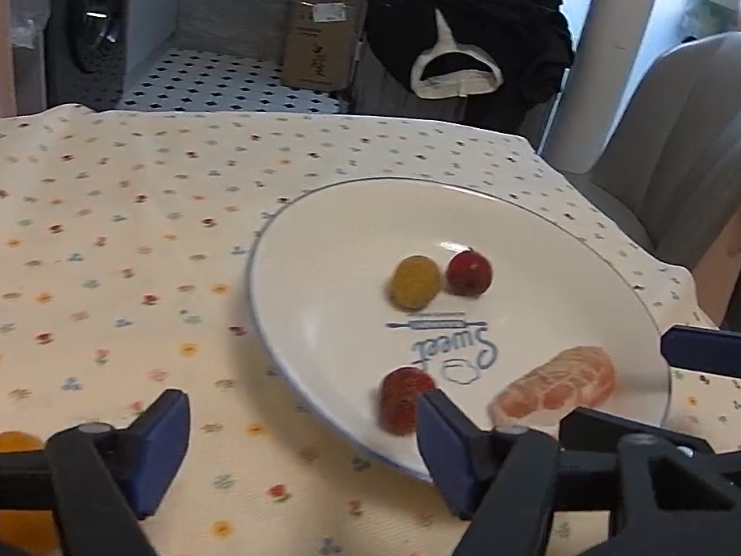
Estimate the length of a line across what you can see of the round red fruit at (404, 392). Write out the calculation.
True size ~ 2.8 cm
Opposite edges: (386, 430), (417, 368)
Apparent size = sqrt((417 - 386)**2 + (430 - 368)**2) = 69 px
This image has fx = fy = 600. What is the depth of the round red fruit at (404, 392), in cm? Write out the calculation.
Depth = focal length * true size / apparent size = 600 * 2.8 / 69 = 24.3 cm
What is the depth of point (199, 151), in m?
0.41
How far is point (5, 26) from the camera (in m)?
1.07
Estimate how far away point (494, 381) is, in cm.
27.3
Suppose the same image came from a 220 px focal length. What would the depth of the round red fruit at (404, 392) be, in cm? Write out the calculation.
Depth = focal length * true size / apparent size = 220 * 2.8 / 69 = 8.9 cm
